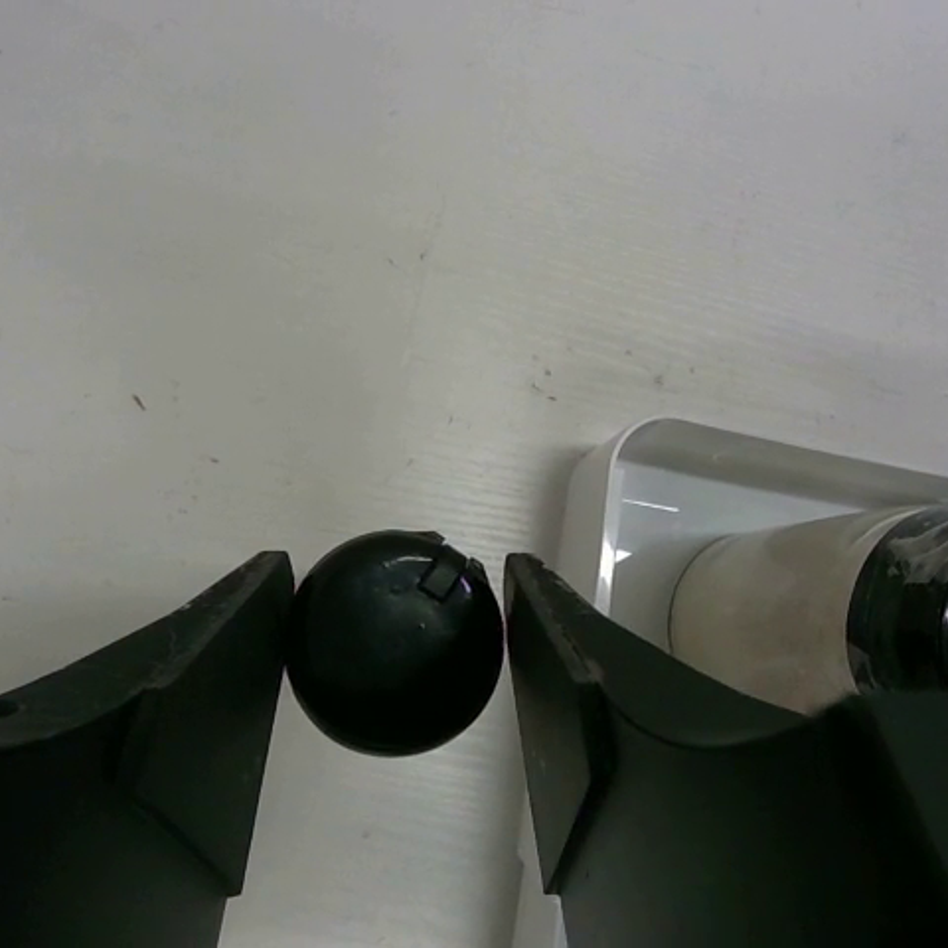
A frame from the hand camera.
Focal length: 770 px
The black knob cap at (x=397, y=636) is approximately 3.8 centimetres in width.
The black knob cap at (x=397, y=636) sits 13.5 centimetres from the camera.
